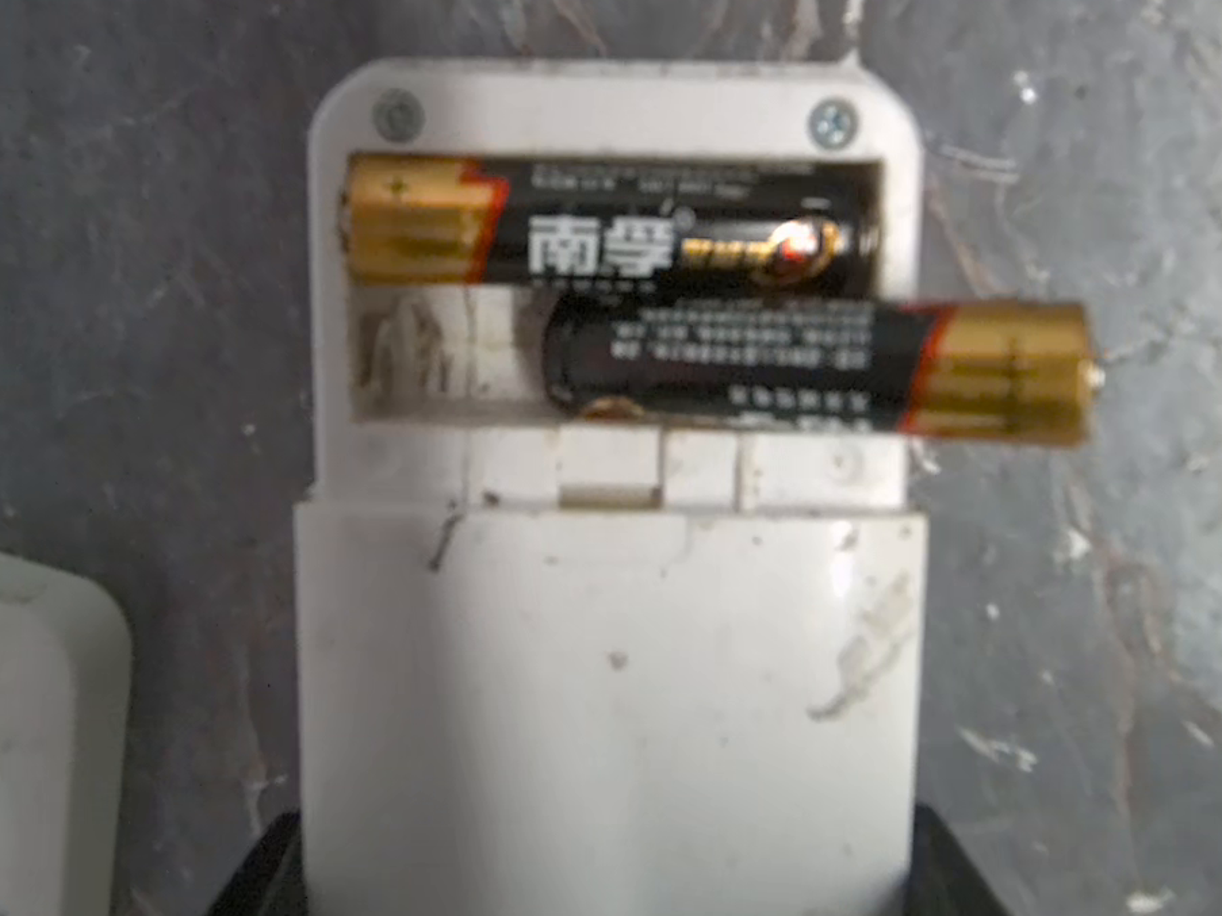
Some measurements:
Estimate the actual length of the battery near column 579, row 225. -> I'd say 0.04 m.
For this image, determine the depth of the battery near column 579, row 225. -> Somewhere near 0.07 m.
